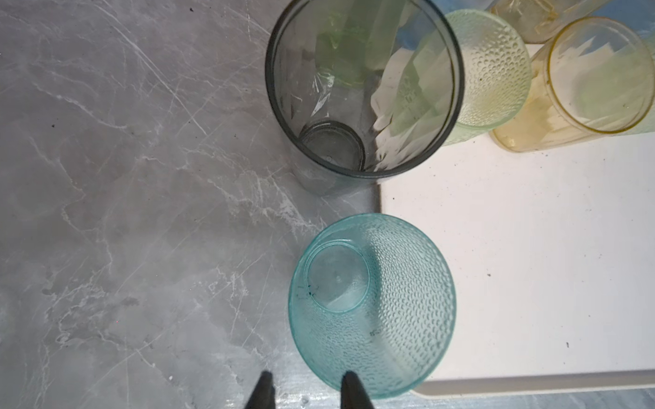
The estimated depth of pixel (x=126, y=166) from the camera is 24.9 centimetres.
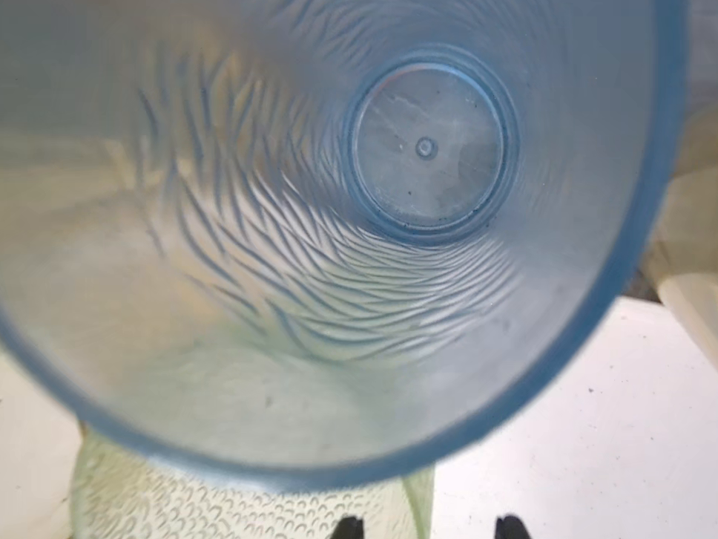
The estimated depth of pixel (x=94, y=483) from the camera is 11.8 centimetres.
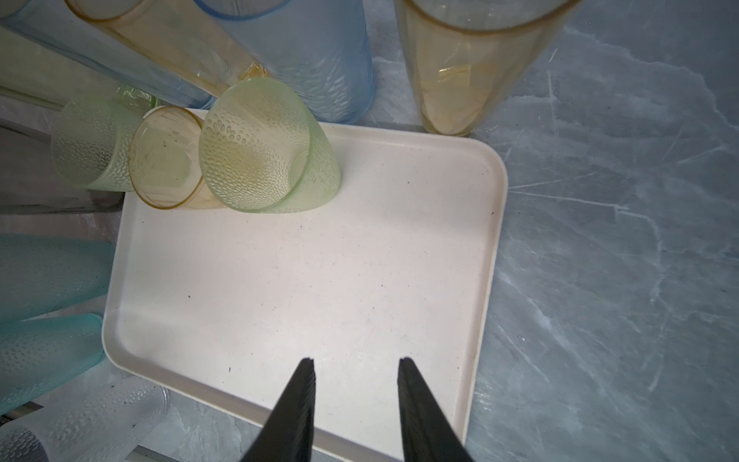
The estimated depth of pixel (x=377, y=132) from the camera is 23.0 centimetres.
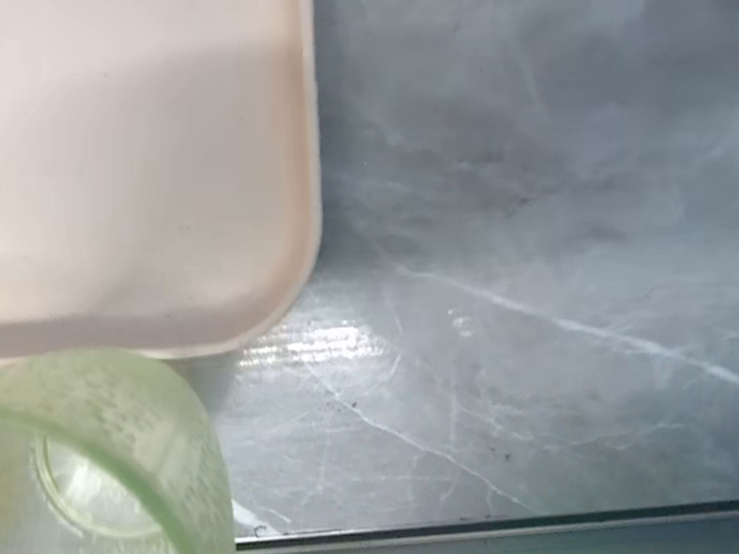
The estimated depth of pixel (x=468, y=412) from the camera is 19.8 centimetres.
